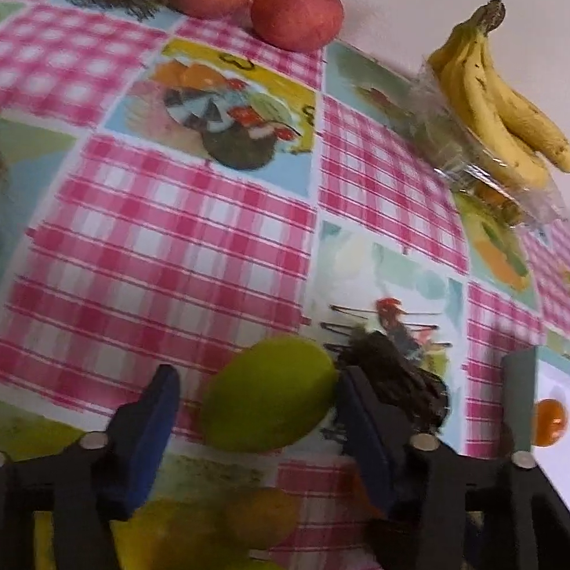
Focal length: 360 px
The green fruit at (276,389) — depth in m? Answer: 0.108 metres.
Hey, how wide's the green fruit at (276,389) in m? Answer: 0.050 metres.
